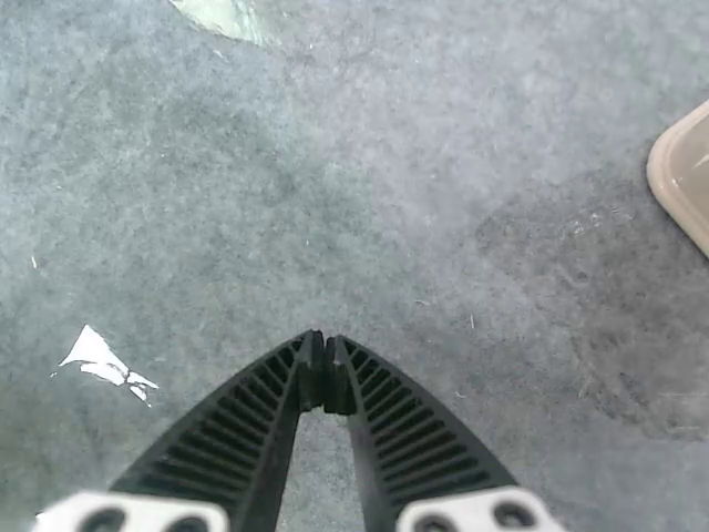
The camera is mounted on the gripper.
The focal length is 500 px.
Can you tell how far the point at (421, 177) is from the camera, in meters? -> Looks like 0.174 m.
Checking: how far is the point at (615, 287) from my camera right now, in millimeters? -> That's 166 mm.
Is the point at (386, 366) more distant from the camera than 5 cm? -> yes
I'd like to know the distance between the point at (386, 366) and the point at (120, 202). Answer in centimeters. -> I'd say 11.6 cm.
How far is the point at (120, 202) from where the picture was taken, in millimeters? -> 173 mm.
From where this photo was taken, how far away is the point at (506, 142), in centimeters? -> Its depth is about 17.6 cm.
